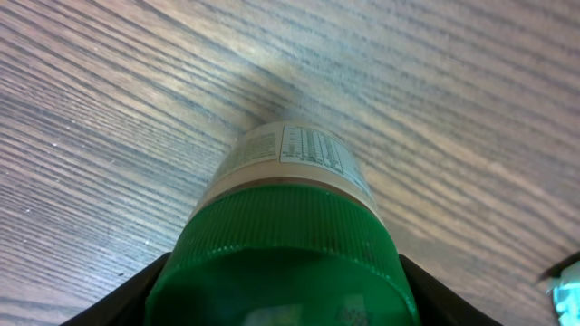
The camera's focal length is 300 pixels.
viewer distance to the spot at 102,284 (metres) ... 0.156
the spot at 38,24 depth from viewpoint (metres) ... 0.133
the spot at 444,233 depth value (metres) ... 0.165
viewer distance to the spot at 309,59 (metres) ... 0.144
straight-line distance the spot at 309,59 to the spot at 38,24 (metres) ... 0.126
